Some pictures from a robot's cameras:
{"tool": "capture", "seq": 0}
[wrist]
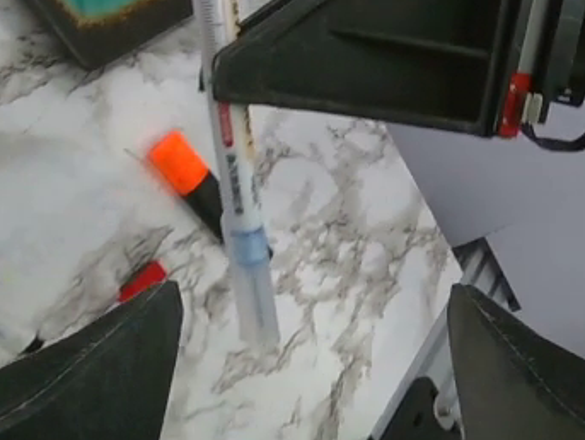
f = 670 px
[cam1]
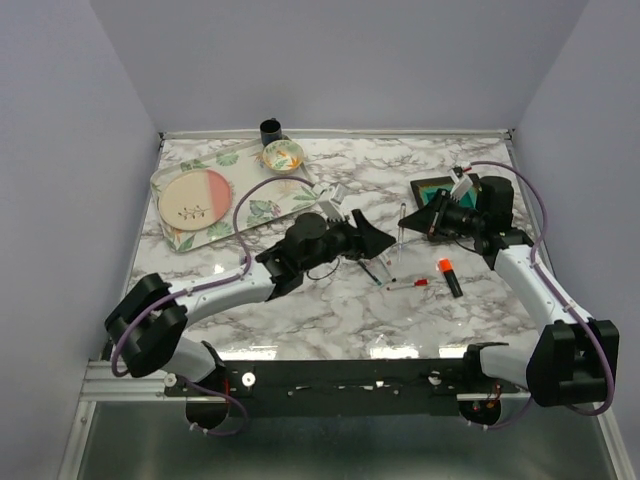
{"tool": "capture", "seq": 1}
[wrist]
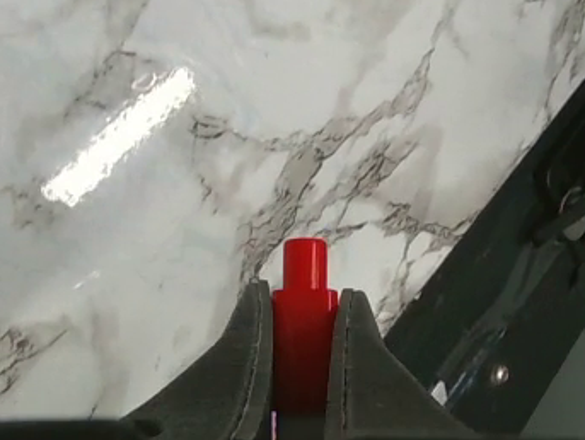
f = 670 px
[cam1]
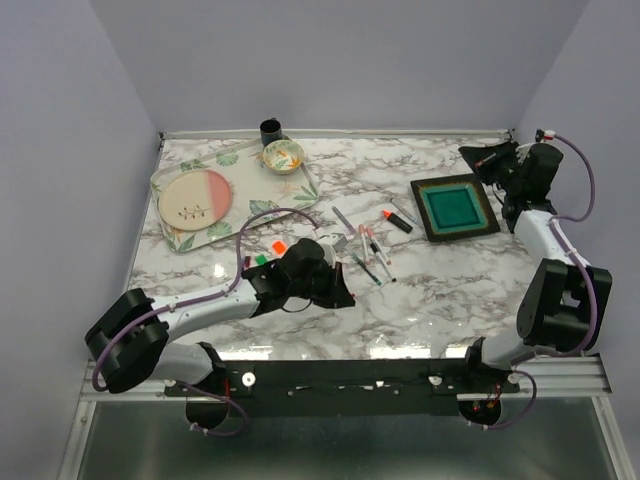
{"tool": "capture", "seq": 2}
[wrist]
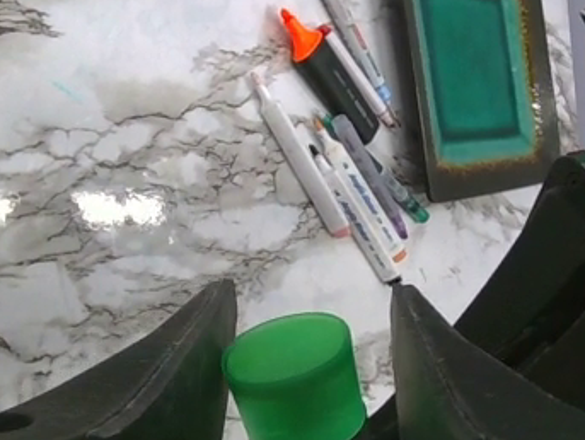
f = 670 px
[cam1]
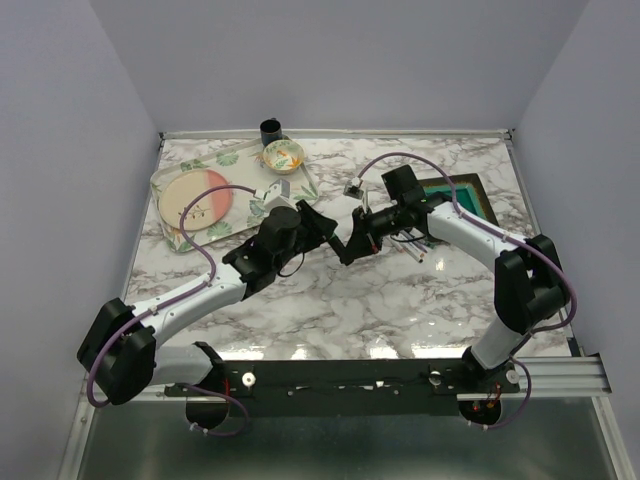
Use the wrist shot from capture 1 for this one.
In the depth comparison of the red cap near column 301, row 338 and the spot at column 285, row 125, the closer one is the red cap near column 301, row 338.
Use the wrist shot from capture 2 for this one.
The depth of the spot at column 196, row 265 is 34.2 centimetres.
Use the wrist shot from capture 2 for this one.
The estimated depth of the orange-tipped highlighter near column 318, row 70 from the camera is 39.5 centimetres.
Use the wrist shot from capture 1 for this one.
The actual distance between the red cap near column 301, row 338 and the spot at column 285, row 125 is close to 14.6 centimetres.
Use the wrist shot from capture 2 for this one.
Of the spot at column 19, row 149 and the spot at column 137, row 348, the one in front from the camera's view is the spot at column 137, row 348.
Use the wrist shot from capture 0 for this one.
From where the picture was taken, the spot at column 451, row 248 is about 66.2 centimetres away.
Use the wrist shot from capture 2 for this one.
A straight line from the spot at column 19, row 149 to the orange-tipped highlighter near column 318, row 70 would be 17.8 centimetres long.
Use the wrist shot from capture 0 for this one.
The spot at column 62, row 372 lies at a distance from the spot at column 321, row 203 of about 43.5 centimetres.
